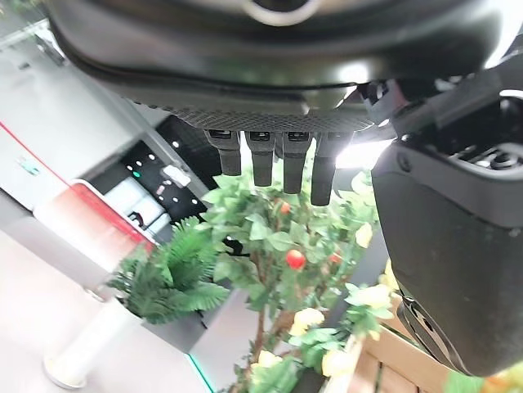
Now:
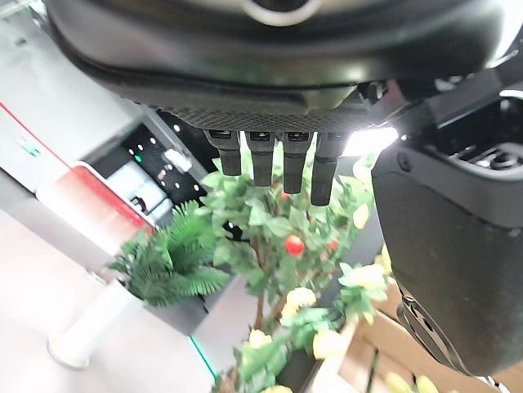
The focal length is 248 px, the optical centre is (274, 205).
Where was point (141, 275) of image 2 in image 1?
[140, 292]
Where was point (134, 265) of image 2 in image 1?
[133, 282]
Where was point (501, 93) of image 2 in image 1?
on the gripper
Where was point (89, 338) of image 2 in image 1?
[86, 358]
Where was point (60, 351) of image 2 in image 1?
[57, 372]
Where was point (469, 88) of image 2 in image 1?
on the gripper
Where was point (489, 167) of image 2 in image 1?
on the gripper
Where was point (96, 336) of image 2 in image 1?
[94, 356]
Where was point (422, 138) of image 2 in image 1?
on the gripper
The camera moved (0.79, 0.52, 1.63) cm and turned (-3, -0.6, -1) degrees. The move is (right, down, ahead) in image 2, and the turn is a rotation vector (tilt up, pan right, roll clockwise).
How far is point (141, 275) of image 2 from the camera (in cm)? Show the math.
Same point in image 1: (140, 292)
Lens distortion: small
With the camera's turn undone = (140, 292) rotated by (3, 0.6, 1) degrees = (144, 275)
Parallax in x = 144 - 141 = 3 px, too small to triangulate
Depth by eye ≈ 117.6 cm
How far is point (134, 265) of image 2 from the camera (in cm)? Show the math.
Same point in image 1: (133, 282)
Lens distortion: small
With the camera's turn undone = (133, 282) rotated by (3, 0.6, 1) degrees = (137, 265)
Parallax in x = 137 - 134 = 3 px, too small to triangulate
Depth by eye ≈ 117.9 cm
